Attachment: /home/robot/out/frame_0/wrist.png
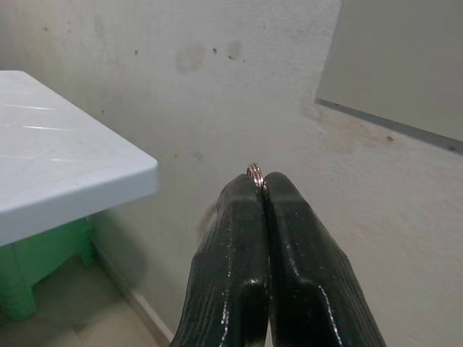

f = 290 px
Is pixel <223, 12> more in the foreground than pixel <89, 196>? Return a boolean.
False
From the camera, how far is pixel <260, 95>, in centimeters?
40.1 centimeters.
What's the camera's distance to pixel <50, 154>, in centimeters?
40.9 centimeters.
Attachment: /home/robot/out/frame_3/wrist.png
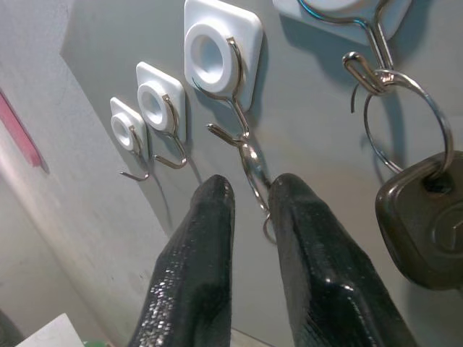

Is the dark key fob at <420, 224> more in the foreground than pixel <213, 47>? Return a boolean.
True
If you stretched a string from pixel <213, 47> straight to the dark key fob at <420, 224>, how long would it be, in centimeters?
9.5 centimeters.
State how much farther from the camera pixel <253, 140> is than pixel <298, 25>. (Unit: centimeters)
3.9 centimeters.
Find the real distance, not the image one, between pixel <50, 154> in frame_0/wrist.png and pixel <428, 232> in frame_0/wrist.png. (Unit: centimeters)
47.1 centimeters.
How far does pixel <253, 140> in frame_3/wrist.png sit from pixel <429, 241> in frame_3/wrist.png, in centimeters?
7.9 centimeters.
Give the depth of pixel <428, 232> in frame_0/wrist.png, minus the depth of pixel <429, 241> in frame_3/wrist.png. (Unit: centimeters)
21.6 centimeters.
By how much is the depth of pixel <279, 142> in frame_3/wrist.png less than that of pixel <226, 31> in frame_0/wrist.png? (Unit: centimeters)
29.1 centimeters.
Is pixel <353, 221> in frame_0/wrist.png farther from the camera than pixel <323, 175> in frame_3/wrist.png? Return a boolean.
True
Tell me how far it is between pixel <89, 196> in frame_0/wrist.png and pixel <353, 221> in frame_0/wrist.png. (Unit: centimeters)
31.3 centimeters.
